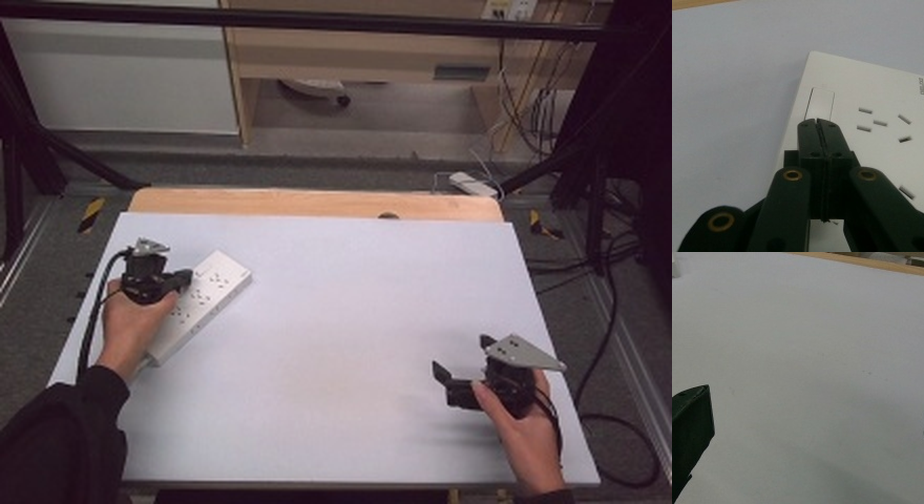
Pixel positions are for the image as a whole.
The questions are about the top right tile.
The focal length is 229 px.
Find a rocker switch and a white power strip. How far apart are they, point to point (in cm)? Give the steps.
Rocker switch: pixel (821, 103), depth ≈ 13.3 cm
White power strip: pixel (863, 136), depth ≈ 12.5 cm
Offset in the image plane ≈ 2.9 cm
Depth offset = 13.3 - 12.5 = 0.8 cm
Distance = sqrt(offset in the image plane^2 + depth offset^2) = sqrt(2.9^2 + 0.8^2) = 3.0 cm
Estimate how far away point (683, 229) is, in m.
0.116
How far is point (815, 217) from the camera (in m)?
0.078
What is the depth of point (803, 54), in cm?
19.2
